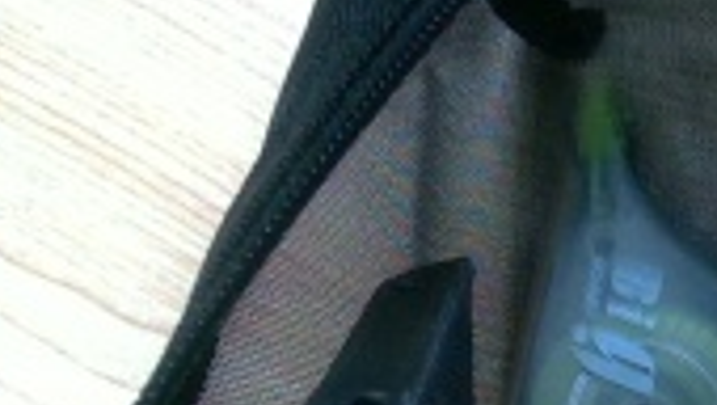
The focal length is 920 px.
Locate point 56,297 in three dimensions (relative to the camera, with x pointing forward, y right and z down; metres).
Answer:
(0.170, -0.050, 0.017)

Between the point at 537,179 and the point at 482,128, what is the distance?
0.55 inches

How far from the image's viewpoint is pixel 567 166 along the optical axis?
0.475 ft

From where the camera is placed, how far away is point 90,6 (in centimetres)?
19.0

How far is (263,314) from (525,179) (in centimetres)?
4.8

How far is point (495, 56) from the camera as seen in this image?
162 millimetres

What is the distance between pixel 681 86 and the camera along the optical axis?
15.0cm

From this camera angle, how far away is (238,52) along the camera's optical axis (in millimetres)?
177

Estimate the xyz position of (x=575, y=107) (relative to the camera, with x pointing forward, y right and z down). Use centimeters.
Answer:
(15.3, 3.7, -1.6)

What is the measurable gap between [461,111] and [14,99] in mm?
83

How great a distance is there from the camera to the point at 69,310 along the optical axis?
0.552ft

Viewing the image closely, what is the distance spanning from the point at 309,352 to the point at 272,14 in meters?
0.065

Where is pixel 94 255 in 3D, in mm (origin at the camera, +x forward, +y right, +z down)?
(171, -44, 10)

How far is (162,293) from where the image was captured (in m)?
0.164

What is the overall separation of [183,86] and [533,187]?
67 millimetres

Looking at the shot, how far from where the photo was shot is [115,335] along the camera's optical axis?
164mm

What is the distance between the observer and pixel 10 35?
19.2 centimetres
